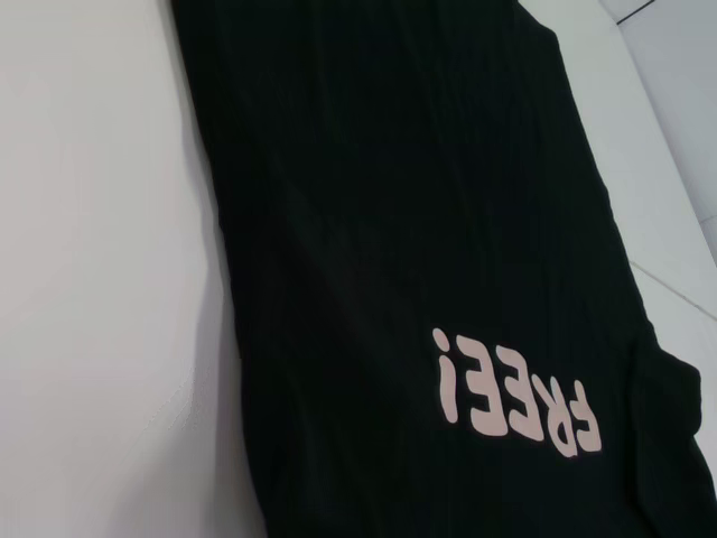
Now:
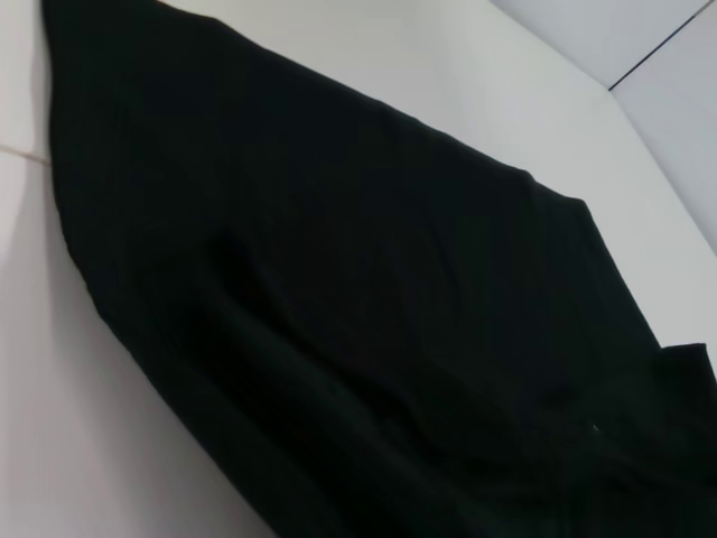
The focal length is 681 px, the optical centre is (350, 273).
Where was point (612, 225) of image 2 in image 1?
[606, 142]
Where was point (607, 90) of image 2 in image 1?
[615, 23]
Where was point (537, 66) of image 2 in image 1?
out of view
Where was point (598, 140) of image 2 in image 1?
[604, 66]
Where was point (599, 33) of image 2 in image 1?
out of view
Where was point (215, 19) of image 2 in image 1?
out of view
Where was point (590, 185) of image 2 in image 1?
[593, 102]
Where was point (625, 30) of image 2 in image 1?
out of view
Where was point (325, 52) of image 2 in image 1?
out of view
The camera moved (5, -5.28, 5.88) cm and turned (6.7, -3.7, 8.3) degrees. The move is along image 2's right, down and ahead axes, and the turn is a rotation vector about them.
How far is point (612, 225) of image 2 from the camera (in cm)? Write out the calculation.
Same point in image 1: (606, 142)
Lens distortion: small
Without the rotation = (606, 142) rotated by (-6.7, 3.7, -8.3) degrees = (636, 182)
Parallax in y = 182 − 225 = -43 px
Pixels from centre = 182 − 273 = -91 px
Depth = (focal length × move down − pixels from centre × move ahead) ÷ parallax = (681 × (-5.28) − (-91) × 5.88) ÷ (-43) = (-3595.68 − (-535.08)) ÷ (-43) = -3060.6 ÷ (-43) = 71.2 cm
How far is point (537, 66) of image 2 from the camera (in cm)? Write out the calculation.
Same point in image 1: out of view, so can't triangulate
Depth ≈ 89.9 cm
